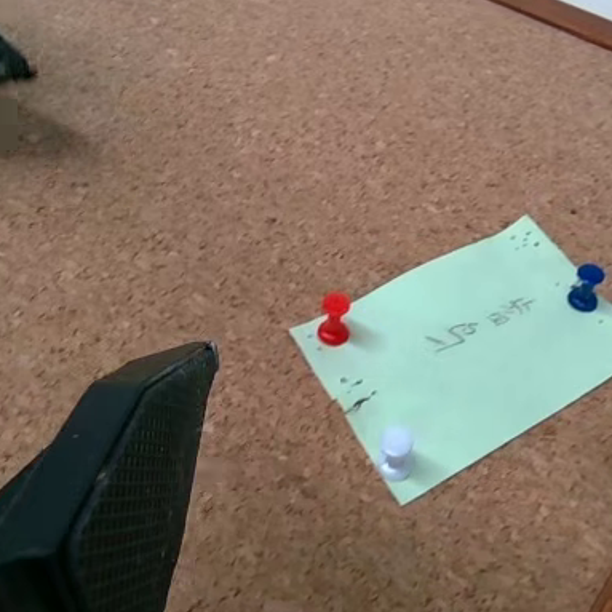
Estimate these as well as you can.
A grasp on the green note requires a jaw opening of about 71 millimetres.
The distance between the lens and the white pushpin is 123 millimetres.
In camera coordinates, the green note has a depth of 151 millimetres.
